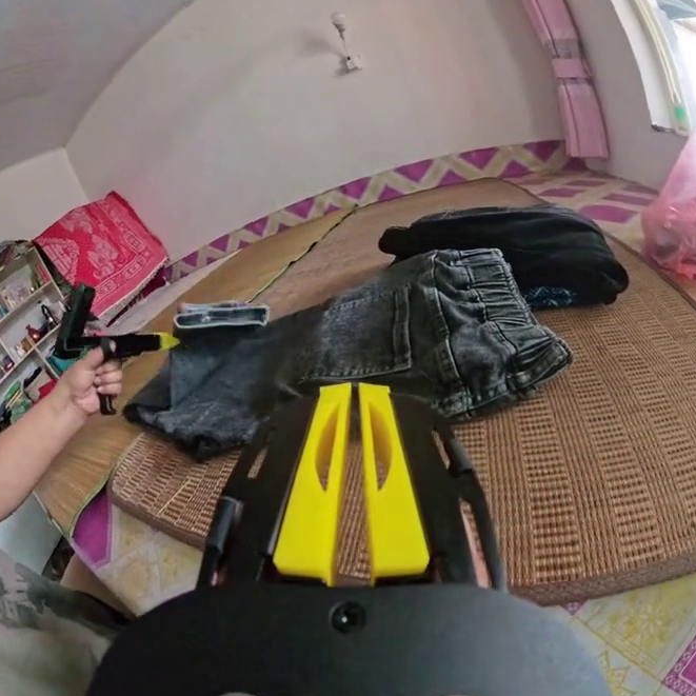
Question: The point at 166,281 and the point at 582,274: which one is nearer to the camera?
Answer: point at 582,274

Question: The point at 236,176 and the point at 257,263: which one is nearer to the camera?
Answer: point at 257,263

Question: The point at 484,341 and the point at 455,147: which one is nearer to the camera?
Answer: point at 484,341

Question: How far is the point at 222,224 from where the picture was taken in centimeters?
Answer: 226

Question: How far would I have to move to get from the point at 222,224 to the point at 236,176 in a straight line in centimeters?
Answer: 43

Question: Distance, the point at 582,274 to the point at 484,341 in centimeters?
Answer: 23

